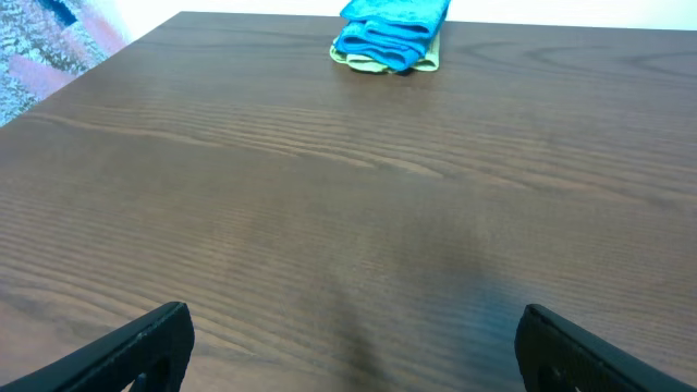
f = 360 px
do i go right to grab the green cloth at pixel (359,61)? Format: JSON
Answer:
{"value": true}
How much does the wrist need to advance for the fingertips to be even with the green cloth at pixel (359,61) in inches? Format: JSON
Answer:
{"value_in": 16}
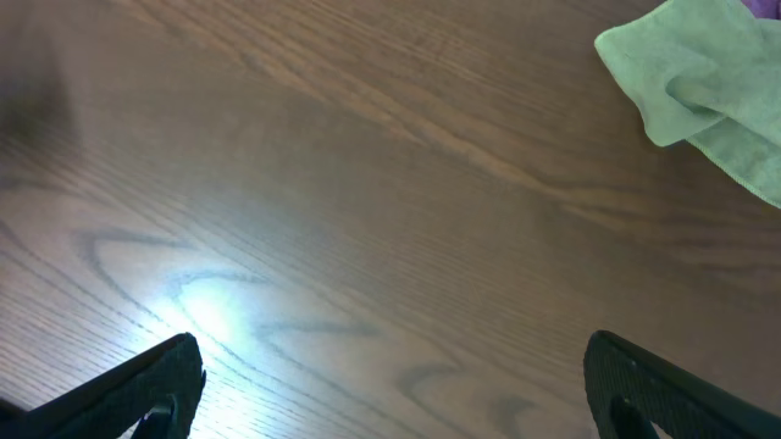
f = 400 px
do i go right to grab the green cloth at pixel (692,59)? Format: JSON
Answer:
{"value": true}
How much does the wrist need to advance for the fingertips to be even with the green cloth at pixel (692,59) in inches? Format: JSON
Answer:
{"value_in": 12}
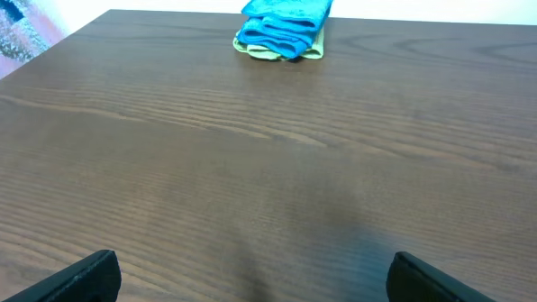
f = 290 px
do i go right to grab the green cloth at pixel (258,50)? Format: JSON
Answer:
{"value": true}
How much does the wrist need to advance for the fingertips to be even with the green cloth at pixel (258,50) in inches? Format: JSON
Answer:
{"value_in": 16}
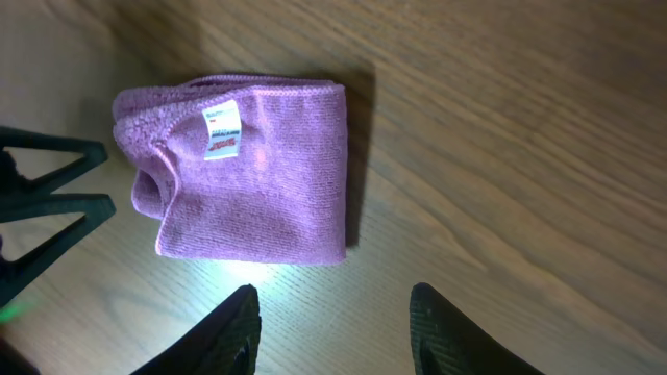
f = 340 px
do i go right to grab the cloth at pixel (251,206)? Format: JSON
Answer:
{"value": false}
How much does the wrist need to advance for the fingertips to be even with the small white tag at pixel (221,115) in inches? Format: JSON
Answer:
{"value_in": 5}
